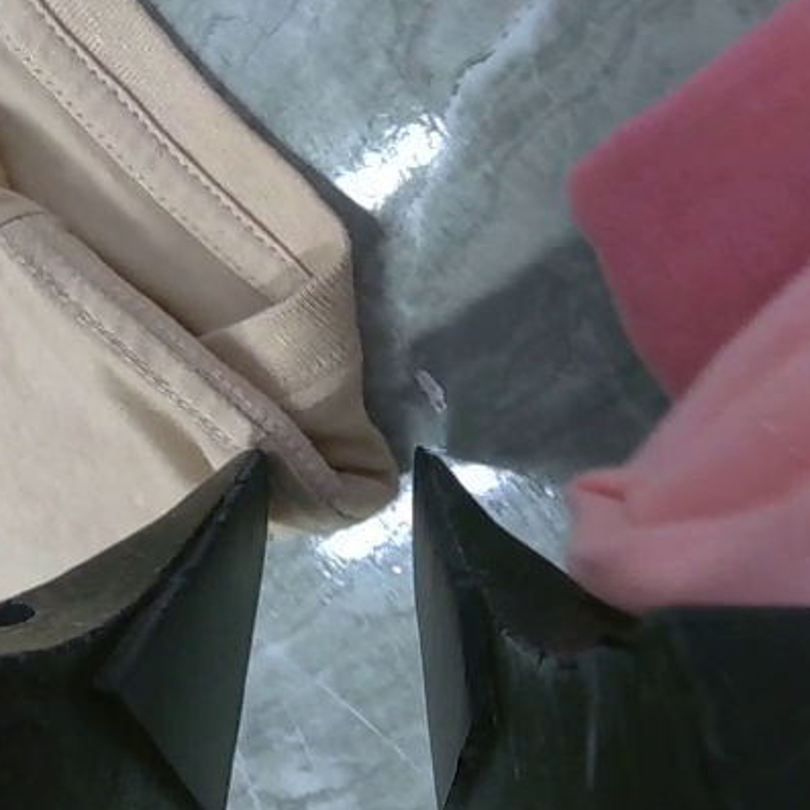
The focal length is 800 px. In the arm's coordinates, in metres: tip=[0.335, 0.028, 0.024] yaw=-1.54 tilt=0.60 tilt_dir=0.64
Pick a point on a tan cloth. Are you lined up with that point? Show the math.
Tan cloth: at (15, 284)
Where the gripper would land if lowered straight down: (353, 453)
Offset right in the picture ≈ -0.071 m
Offset up in the picture ≈ 0.028 m
Picture right, in the arm's axes = (cos(yaw), sin(yaw)) = (cos(-1.54), sin(-1.54)) = (0.031, -1.000)
Picture up, in the arm's axes = (-sin(yaw), cos(yaw)) = (1.000, 0.031)
Move = offset right × picture right + offset up × picture up = -0.071 × (0.031, -1.000) + 0.028 × (1.000, 0.031) = (0.026, 0.072) m
New position = tip + move = (0.335, 0.028) + (0.026, 0.072) = (0.361, 0.100) m
Length of the move = √(0.026² + 0.072²) = 0.077 m
Lined up (within 0.02 m)? 0.077 ≥ 0.02, so no
